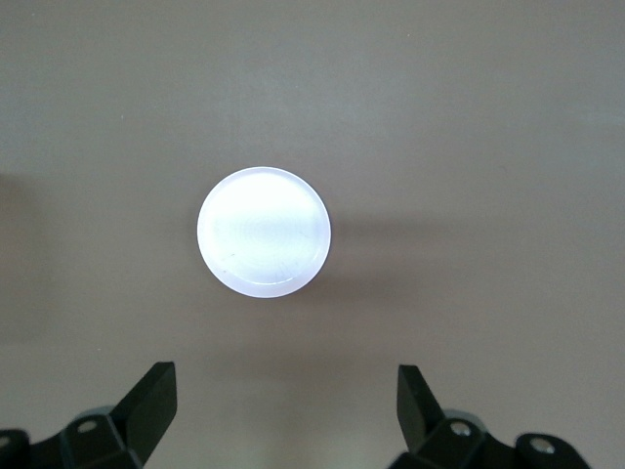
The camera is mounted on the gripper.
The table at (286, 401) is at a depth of 23.3 in.
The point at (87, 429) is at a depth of 4.1 in.
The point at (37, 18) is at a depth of 19.1 in.
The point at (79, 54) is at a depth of 19.4 in.
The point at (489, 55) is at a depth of 19.5 in.
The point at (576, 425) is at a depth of 23.5 in.
